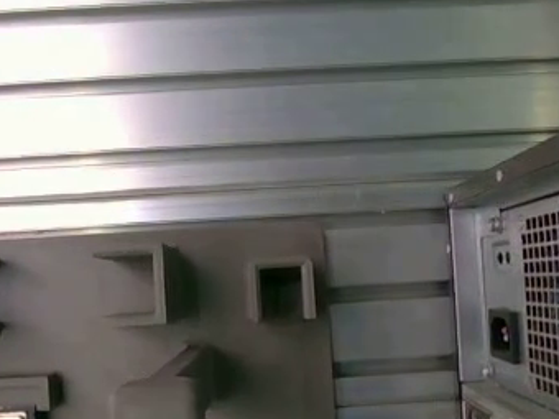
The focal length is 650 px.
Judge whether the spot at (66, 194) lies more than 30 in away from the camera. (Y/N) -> N
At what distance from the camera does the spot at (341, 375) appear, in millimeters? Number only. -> 345
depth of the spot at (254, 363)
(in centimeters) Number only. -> 33.8
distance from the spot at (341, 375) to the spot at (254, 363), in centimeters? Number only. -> 4.8
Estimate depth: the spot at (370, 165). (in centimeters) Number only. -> 35.7
